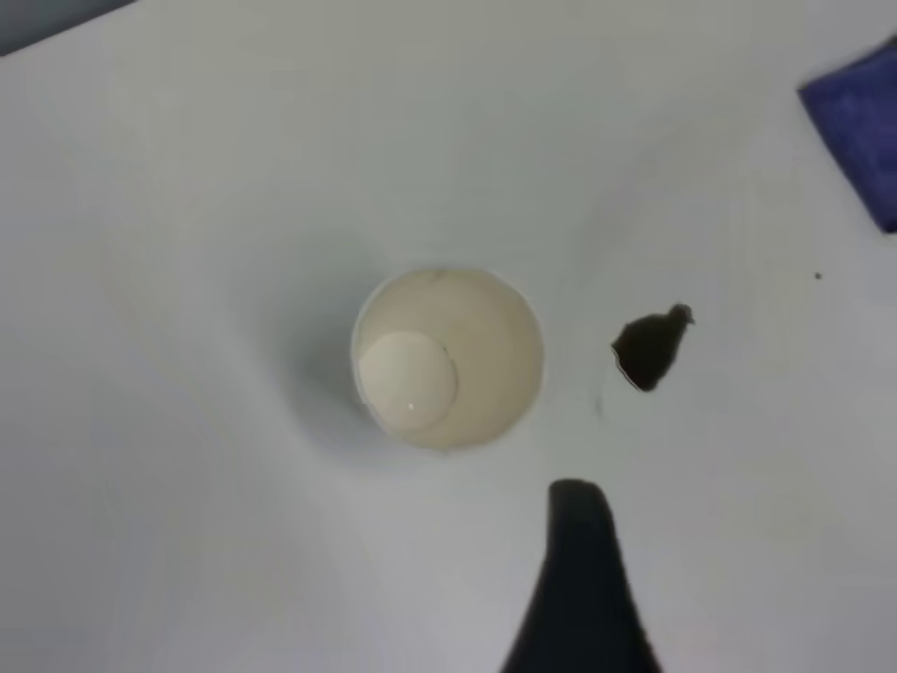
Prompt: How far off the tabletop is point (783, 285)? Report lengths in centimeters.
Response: ~0 centimetres

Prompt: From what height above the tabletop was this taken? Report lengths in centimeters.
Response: ~49 centimetres

